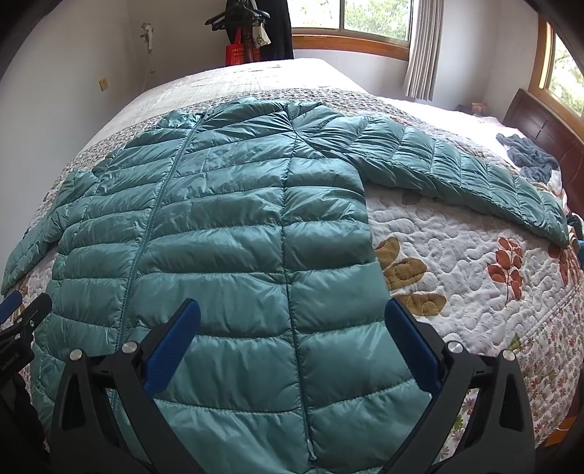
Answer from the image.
How far off is the red bag at pixel column 239, row 53 from whoever took this picture (centimeters)? Just the number.
113
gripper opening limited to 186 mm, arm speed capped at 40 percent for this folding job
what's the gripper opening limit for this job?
186 mm
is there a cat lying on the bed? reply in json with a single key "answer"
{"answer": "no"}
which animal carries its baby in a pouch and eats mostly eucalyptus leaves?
a koala
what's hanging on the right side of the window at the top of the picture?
a light grey curtain
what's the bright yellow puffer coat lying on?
the coat is teal, not yellow; it's on a patterned bedspread
